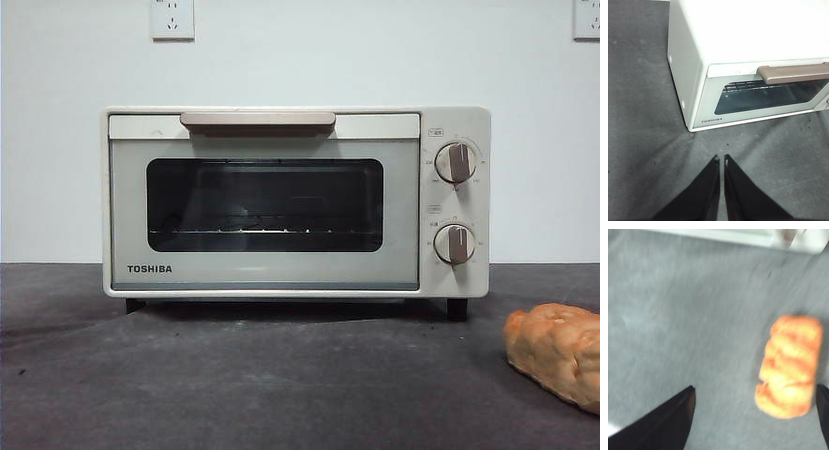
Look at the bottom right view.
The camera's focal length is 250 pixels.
Operator: open gripper how much for the bread @ (790,366) (centimeters)? Just the number.
Robot: 5.6
Operator: What is the maximum extent of the bread @ (790,366) (centimeters)? Just the number.
Robot: 10.8
